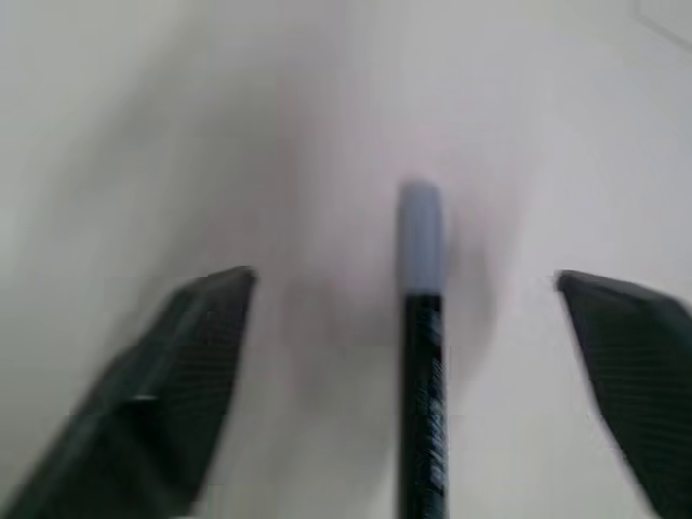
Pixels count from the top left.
Input: Give the pixel coordinates of a marker.
Output: (421, 369)
Input: Find a grey cap. Give the pixel, then the depth in centimeters.
Output: (418, 236), 12.0 centimeters
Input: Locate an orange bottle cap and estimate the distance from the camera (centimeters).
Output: No orange bottle cap in view, so I can't say.
Input: Give me the depth of the spot at (418, 217).
Output: around 12.2 centimeters
